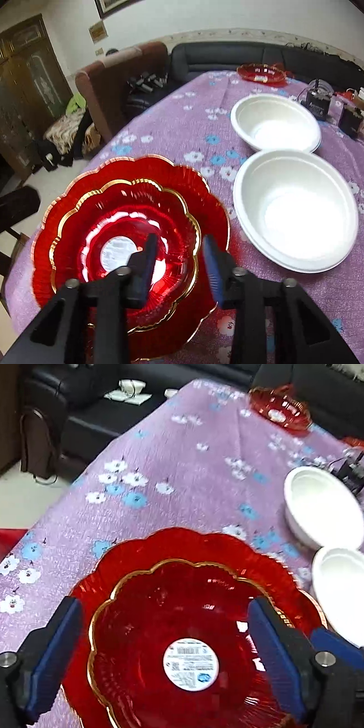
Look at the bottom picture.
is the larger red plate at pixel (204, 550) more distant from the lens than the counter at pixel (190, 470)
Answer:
no
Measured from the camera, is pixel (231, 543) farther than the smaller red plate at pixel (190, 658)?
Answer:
yes
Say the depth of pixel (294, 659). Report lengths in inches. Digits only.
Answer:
3.2
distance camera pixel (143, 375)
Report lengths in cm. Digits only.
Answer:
126.7
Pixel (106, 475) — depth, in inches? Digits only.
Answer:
12.3
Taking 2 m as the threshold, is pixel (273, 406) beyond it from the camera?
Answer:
no
